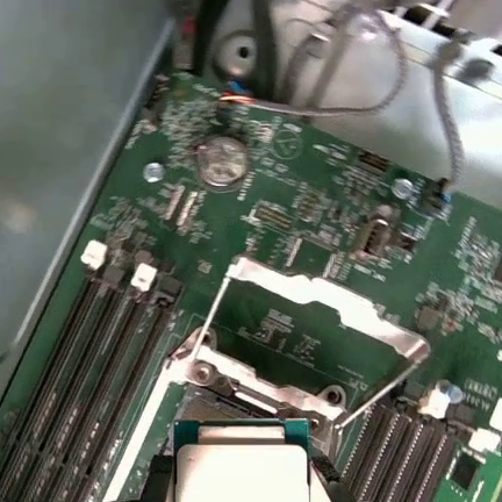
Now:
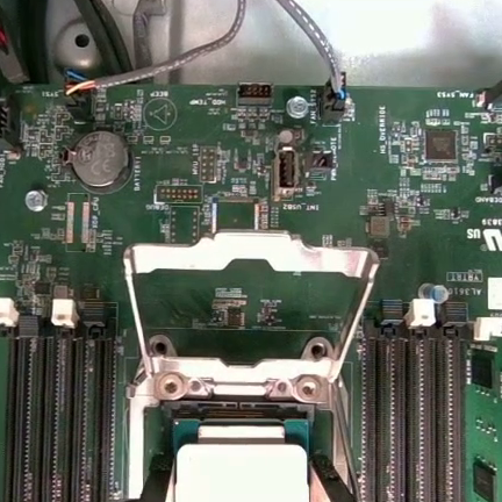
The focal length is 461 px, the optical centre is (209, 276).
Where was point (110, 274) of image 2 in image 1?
[189, 259]
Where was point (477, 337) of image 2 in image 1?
[471, 444]
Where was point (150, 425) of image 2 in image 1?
[169, 398]
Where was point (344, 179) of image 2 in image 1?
[415, 265]
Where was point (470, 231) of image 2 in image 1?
[501, 353]
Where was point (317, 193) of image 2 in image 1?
[388, 267]
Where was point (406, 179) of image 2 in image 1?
[466, 287]
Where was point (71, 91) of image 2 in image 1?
[226, 98]
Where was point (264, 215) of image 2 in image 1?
[336, 266]
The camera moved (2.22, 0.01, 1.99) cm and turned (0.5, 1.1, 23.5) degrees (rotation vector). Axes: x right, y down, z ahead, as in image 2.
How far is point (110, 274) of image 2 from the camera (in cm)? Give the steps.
In image 1: (189, 259)
Lens distortion: small
With the camera's turn undone = (189, 259) rotated by (-0.5, -1.1, -23.5) degrees = (176, 274)
Shift in x = 176 - 110 = 66 px
Pixels from centre = 176 - 209 = -33 px
Depth = (focal length * move right - pixels from centre * move ahead) / shift = (461 * 2.22 - (-33) * 1.99) / 66 = (1023.42 - (-65.67)) / 66 = 1089.09 / 66 = 16.5 cm
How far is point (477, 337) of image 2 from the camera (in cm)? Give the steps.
In image 1: (471, 444)
Lens distortion: small
With the camera's turn undone = (471, 444) rotated by (-0.5, -1.1, -23.5) degrees = (506, 331)
Shift in x = 506 - 477 = 29 px
Pixels from centre = 506 - 209 = 297 px
Depth = (focal length * move right - pixels from centre * move ahead) / shift = (461 * 2.22 - 297 * 1.99) / 29 = (1023.42 - 591.03) / 29 = 432.39 / 29 = 14.9 cm
